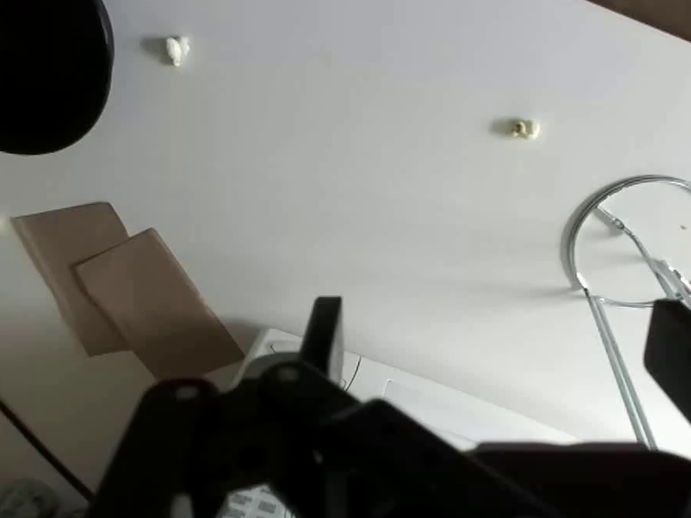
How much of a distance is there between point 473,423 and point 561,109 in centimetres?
28.9

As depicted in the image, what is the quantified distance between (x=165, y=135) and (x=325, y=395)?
0.439 m

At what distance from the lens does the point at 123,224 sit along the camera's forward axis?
54.7 centimetres

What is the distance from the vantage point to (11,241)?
577mm

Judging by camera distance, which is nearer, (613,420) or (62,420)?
(613,420)

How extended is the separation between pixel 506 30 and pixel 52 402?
615 millimetres

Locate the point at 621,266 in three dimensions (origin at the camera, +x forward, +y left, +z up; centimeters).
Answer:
(48.4, -24.3, -0.7)

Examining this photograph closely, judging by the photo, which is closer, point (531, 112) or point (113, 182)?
point (531, 112)

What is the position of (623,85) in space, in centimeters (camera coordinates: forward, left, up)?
(41.8, -21.1, 13.2)

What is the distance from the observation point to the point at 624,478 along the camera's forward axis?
0.283 feet

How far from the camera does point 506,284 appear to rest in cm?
50.9

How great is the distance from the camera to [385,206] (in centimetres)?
49.4

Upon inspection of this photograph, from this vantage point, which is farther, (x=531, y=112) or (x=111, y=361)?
(x=111, y=361)

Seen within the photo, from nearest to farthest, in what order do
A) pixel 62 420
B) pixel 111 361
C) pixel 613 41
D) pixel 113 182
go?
pixel 613 41
pixel 113 182
pixel 111 361
pixel 62 420

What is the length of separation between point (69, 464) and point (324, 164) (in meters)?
0.511

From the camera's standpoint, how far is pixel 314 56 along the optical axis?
1.466 feet

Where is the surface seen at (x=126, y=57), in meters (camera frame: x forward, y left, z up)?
(0.474, 0.176, 0.163)

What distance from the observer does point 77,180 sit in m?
0.534

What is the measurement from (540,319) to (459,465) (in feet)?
1.538

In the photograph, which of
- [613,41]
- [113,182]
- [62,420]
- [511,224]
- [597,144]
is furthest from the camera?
[62,420]

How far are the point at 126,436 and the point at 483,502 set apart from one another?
0.203 ft

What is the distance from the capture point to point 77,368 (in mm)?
640

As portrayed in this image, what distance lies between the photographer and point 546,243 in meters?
0.485
